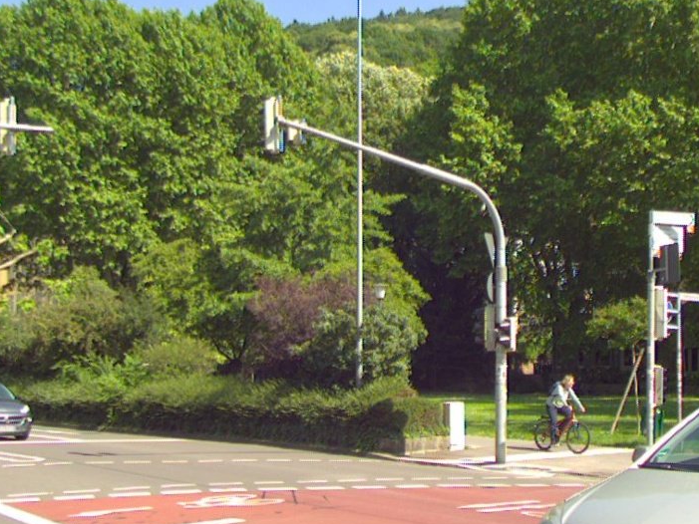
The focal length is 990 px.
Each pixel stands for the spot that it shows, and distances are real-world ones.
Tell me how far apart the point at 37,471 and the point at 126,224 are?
55971mm

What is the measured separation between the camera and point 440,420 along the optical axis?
21775 millimetres

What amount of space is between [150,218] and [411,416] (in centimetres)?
5231

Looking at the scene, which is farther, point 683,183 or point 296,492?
point 683,183

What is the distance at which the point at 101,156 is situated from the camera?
69450mm

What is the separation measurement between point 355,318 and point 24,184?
5116 centimetres

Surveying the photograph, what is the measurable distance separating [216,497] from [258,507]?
3.37 ft

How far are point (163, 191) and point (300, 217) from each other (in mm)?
35334

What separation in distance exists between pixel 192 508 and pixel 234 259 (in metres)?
26.6

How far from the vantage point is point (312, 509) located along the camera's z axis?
10.9 meters

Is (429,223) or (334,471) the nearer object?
(334,471)

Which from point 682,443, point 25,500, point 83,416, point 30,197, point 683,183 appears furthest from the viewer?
point 30,197

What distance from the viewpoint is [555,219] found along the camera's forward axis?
215ft

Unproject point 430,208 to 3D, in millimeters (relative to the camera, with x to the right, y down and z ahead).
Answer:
(5901, -3730, 74052)

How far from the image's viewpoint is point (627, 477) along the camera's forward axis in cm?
560

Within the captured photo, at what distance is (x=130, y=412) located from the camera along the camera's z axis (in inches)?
1163

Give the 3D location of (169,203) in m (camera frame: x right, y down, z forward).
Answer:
(-13.50, -4.10, 74.09)

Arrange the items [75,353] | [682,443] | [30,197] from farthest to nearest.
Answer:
[30,197], [75,353], [682,443]

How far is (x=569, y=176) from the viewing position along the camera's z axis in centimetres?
6241

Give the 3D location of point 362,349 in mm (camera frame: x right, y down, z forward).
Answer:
(286, 1952, 22854)

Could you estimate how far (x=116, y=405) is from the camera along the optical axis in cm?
3012

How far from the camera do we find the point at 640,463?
5.80 m

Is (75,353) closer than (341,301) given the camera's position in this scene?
No
